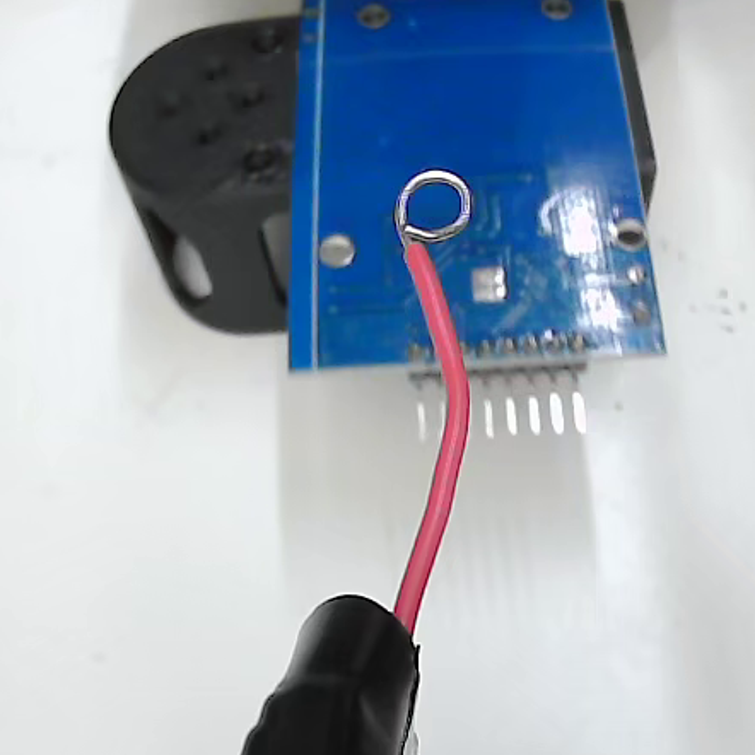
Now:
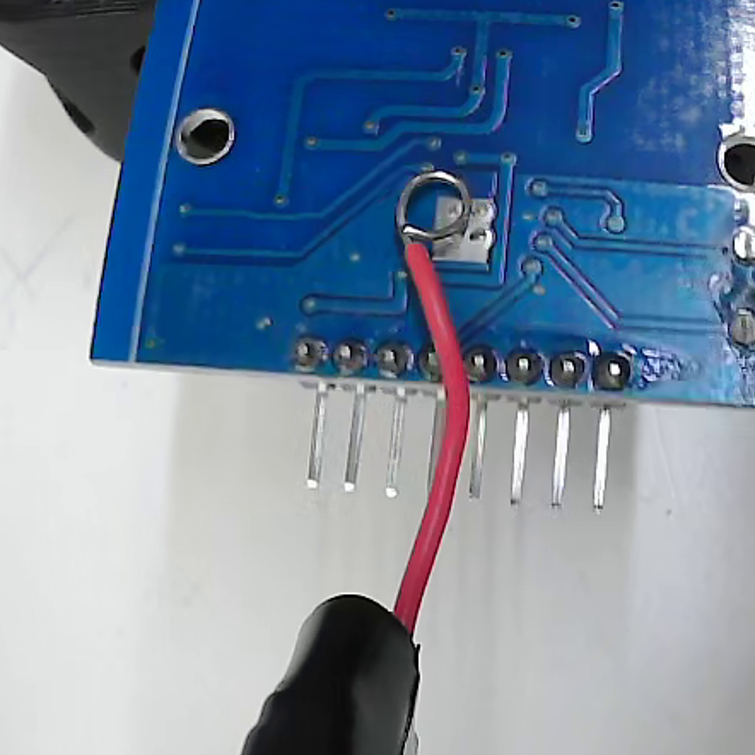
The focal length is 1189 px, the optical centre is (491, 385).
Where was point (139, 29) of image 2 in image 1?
[270, 207]
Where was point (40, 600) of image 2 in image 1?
[185, 616]
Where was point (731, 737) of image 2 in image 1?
[677, 634]
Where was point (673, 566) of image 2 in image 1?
[618, 532]
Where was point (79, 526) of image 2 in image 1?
[212, 562]
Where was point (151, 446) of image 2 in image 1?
[260, 503]
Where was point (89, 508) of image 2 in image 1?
[218, 549]
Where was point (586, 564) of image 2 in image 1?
[562, 538]
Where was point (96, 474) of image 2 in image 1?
[221, 526]
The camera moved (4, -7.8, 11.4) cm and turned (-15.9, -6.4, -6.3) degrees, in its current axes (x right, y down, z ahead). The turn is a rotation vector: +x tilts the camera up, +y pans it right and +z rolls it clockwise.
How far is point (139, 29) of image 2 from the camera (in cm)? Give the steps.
Match in image 1: (270, 207)
Lens distortion: too large to triangulate
Depth ~ 16.9 cm
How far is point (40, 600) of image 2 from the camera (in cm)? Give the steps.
Match in image 1: (185, 616)
Lens distortion: too large to triangulate
Depth ~ 22.1 cm
